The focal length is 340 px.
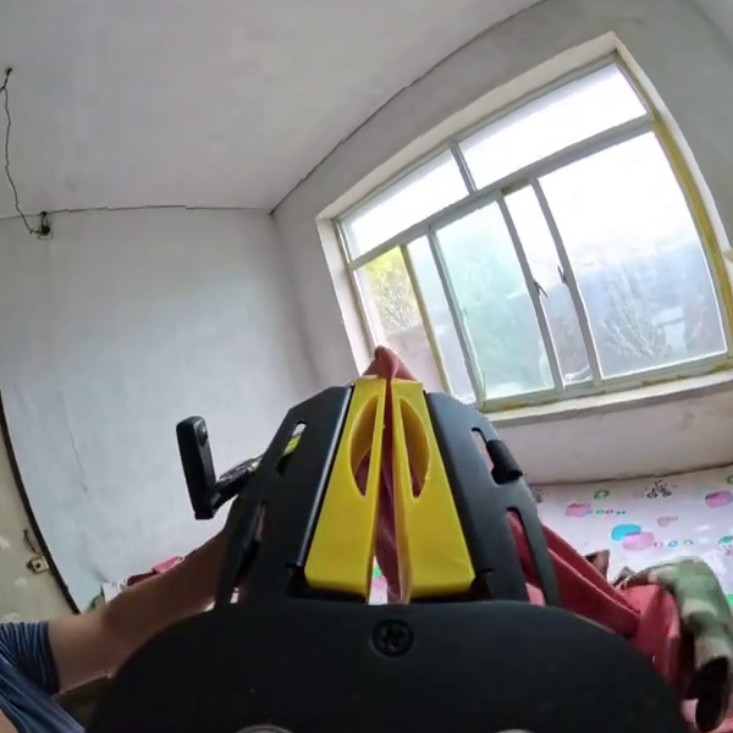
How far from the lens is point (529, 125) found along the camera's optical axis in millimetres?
1944

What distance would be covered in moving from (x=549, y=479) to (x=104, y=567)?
11.402ft

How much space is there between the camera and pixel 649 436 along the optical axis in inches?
63.22

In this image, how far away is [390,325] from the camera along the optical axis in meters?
3.227

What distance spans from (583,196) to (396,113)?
1.647m

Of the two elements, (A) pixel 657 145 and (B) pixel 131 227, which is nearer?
(A) pixel 657 145

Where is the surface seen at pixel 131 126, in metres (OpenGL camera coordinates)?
(-1.681, 1.675, -1.737)

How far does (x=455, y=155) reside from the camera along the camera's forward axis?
237.6 cm

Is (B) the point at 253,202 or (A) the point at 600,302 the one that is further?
(B) the point at 253,202

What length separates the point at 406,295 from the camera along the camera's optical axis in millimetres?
3028

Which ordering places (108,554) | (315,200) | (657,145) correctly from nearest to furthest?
1. (657,145)
2. (108,554)
3. (315,200)

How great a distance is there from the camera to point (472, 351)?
2.681 m

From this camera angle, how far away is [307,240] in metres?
3.409

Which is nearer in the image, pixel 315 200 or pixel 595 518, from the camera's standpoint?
pixel 595 518

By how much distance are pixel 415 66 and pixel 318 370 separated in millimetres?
2988

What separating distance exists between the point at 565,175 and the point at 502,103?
0.740m

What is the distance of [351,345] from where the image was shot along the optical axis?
10.661 feet

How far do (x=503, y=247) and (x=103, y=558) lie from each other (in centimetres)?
394.8

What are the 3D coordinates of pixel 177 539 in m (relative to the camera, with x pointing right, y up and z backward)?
(-1.611, -1.445, -2.449)

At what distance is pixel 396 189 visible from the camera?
2892 millimetres

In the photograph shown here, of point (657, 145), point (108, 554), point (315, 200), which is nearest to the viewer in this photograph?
point (657, 145)

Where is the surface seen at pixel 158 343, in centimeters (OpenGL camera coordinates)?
(-180.0, 19.4, -266.4)

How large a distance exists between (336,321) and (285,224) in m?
1.346
